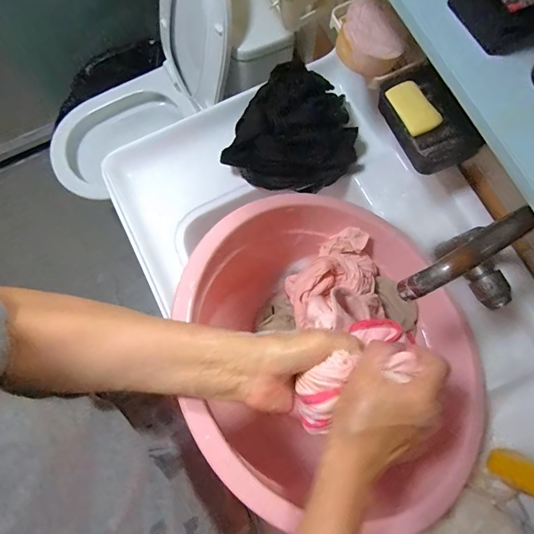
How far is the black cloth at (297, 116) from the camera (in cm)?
59.2
